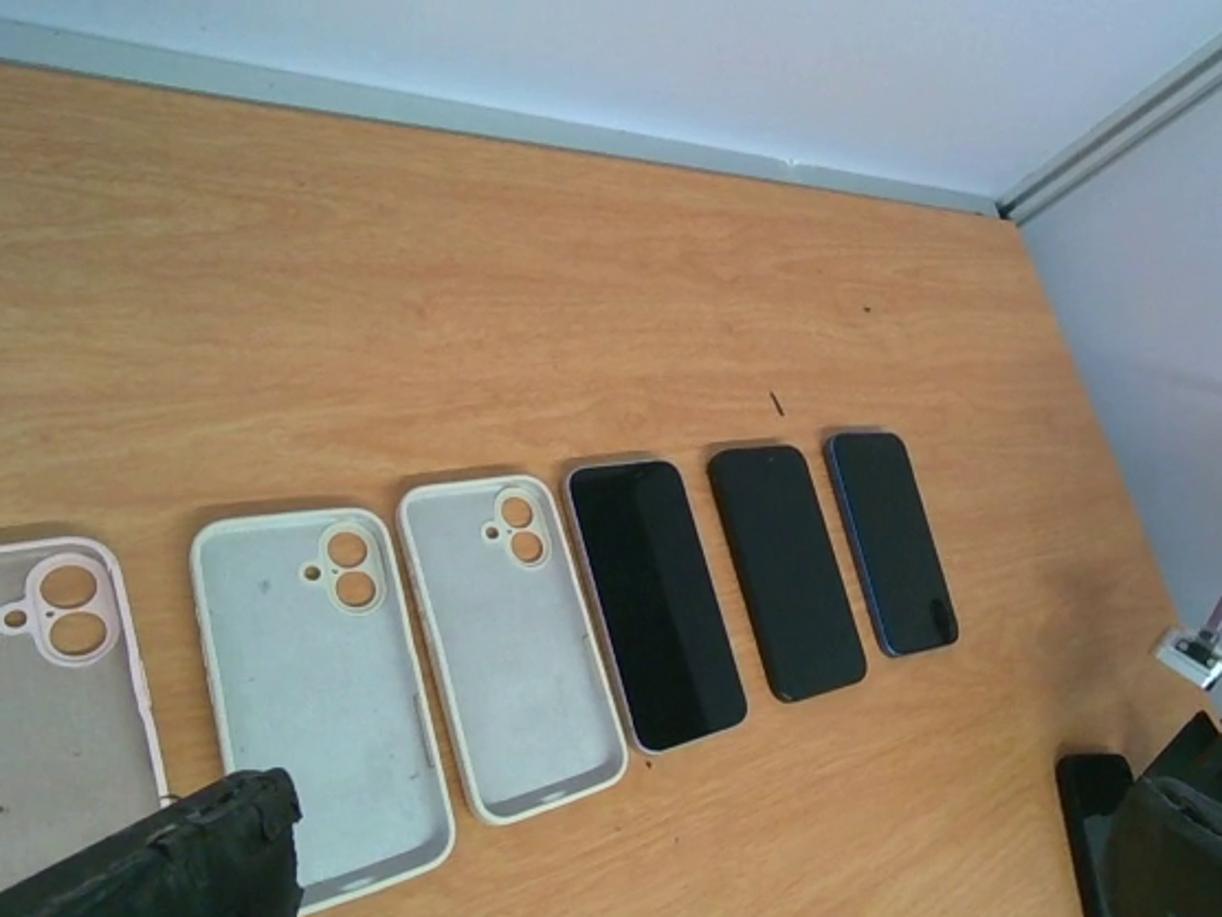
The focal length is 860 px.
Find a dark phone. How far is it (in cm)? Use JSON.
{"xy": [662, 614], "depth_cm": 43.5}
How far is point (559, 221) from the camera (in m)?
0.49
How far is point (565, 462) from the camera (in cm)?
44.2
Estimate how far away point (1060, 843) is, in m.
0.56
